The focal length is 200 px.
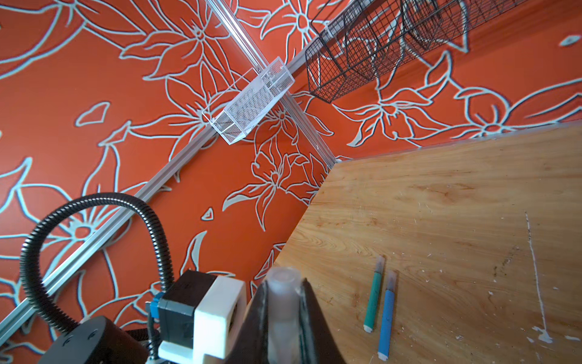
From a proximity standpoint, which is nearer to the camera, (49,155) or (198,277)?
(198,277)

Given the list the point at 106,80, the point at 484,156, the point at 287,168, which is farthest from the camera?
the point at 287,168

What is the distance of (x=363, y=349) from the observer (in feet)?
1.14

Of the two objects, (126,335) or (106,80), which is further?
(106,80)

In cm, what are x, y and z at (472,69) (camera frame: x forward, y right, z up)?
(42.5, 39.3, 20.9)

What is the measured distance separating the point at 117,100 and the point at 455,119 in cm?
85.8

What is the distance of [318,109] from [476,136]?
17.83 inches

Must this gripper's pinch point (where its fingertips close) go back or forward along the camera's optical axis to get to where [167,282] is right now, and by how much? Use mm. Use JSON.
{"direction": "forward", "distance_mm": 57}

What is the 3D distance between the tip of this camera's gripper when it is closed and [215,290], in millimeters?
60

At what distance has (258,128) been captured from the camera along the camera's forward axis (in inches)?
28.86

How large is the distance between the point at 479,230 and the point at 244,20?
0.80 meters

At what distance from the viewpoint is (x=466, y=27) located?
38.6 centimetres

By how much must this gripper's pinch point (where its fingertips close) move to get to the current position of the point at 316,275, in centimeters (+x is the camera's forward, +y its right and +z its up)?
(42.6, 8.4, -18.8)

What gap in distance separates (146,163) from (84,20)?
35.1 centimetres

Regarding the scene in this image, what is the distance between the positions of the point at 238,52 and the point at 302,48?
0.24m

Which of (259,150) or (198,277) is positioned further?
(259,150)

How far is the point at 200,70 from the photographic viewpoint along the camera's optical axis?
640 mm

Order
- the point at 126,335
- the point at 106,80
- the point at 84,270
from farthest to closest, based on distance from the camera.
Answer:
the point at 106,80, the point at 84,270, the point at 126,335

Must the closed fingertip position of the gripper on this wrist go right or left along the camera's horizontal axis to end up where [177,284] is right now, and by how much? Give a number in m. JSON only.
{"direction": "left", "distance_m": 0.068}

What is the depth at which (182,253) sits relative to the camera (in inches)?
22.82

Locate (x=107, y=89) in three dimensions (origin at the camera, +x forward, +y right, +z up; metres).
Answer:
(0.515, -0.447, 0.204)

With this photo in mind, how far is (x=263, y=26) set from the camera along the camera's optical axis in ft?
2.10

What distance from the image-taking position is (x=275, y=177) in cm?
76.1

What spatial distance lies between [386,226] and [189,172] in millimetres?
549

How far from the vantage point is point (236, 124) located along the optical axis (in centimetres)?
52.3

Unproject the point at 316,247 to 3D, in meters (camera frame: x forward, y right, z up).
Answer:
(0.589, 0.093, -0.195)

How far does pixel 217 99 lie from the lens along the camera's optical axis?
662 millimetres
